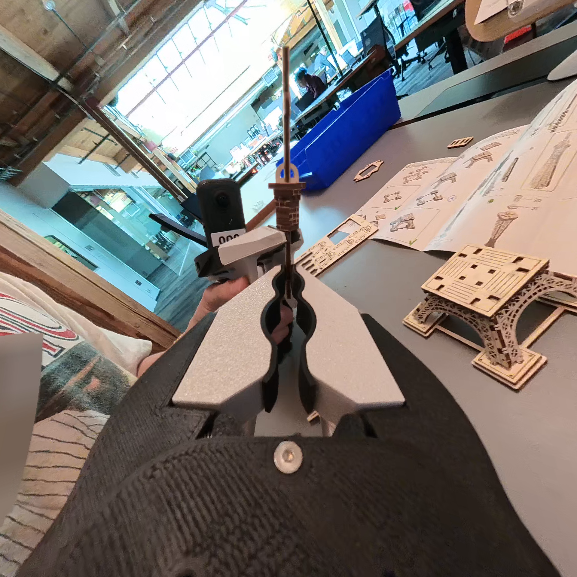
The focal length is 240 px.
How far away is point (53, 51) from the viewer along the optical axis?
130.39 inches

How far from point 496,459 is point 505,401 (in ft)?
0.104

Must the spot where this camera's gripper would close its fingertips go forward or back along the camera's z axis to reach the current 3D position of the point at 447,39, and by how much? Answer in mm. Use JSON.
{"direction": "forward", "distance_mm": 1607}

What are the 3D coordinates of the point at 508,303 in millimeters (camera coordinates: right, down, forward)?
(125, 9, 138)

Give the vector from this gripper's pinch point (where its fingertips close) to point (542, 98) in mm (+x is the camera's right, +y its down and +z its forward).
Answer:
(314, -220, 146)

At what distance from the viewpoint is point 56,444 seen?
22.1 cm

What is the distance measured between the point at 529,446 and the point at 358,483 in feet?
0.443

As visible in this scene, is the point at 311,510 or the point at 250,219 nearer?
the point at 311,510

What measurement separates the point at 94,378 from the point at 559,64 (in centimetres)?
71.8

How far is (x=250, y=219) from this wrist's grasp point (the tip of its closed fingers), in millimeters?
698

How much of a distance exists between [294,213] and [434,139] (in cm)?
42.8

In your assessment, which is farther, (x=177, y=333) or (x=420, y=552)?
(x=177, y=333)

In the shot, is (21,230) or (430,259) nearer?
(430,259)

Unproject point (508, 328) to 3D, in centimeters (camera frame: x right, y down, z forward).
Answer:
(12.7, 2.3, 14.0)

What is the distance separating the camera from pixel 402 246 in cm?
27.8

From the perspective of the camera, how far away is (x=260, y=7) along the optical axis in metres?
4.752

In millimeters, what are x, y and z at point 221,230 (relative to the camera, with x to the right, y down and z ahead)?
(-73, -63, 264)

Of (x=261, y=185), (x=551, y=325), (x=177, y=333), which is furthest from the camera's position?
(x=261, y=185)

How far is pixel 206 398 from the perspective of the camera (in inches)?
2.54

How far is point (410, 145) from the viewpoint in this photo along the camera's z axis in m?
0.453

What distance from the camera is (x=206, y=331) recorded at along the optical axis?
0.086 meters

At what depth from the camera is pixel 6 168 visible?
3.558 meters

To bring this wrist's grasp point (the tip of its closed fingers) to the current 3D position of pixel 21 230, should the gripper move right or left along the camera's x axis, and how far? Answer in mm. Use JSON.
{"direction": "left", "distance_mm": 761}

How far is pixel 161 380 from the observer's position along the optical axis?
0.069 m

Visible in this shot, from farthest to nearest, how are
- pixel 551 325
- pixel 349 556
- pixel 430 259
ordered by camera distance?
pixel 430 259
pixel 551 325
pixel 349 556

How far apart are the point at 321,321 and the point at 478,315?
0.385 ft

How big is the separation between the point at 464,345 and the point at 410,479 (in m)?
0.156
